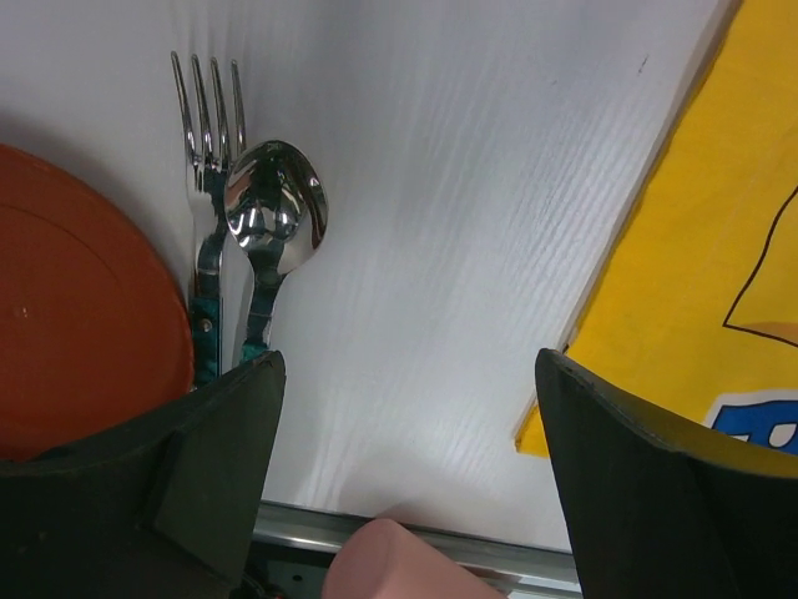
To get to the fork seen at x=206, y=162 in this view, which way must the yellow cloth placemat seen at x=688, y=325 slide, left or right? Return JSON. Answer: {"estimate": "left"}
Seen in this image, does the red plate seen at x=95, y=336 lie left or right of the gripper? Return JSON. Answer: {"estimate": "left"}
If the fork seen at x=206, y=162 is your reference, is the red plate seen at x=95, y=336 up or down in this image? Return JSON. Answer: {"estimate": "down"}
